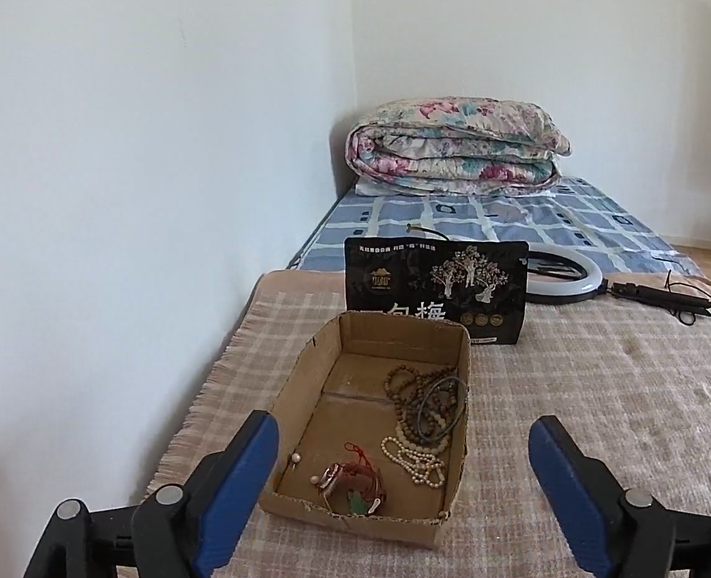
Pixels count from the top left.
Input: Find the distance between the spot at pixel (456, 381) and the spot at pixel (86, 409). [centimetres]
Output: approximately 39.8 cm
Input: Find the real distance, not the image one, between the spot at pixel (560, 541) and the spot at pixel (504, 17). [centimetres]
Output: approximately 180.1 cm
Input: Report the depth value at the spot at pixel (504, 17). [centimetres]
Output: approximately 127.3 cm
